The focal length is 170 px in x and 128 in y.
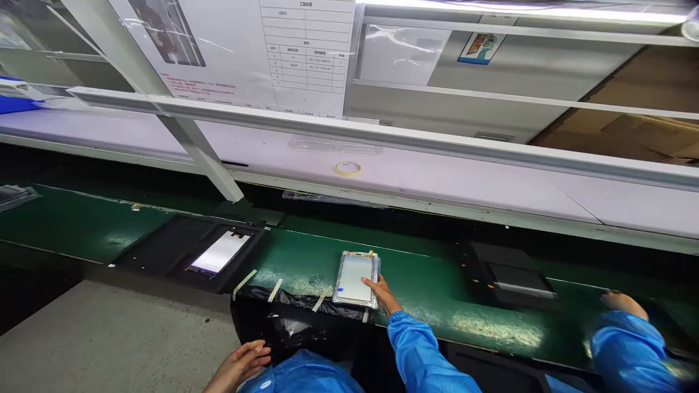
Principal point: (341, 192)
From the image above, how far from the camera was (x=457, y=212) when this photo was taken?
473mm

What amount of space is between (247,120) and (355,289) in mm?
699

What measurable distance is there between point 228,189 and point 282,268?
494 millimetres

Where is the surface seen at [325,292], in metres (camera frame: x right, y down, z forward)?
(-0.062, 0.516, 0.663)

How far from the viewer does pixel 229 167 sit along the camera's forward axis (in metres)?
0.516

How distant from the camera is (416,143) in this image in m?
0.254

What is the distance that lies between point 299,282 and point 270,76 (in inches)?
32.43

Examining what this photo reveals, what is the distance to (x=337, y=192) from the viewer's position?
495mm

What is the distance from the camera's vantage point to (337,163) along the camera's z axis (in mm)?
583

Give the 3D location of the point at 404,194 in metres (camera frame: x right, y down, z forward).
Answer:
(0.181, 0.004, 0.487)

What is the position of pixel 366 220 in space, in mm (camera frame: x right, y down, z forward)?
(154, 233, 1068)

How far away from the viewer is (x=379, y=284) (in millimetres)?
592

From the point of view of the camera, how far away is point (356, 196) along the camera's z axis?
494 millimetres

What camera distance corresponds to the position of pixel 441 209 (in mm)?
475

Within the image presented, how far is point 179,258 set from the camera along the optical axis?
66.2 centimetres
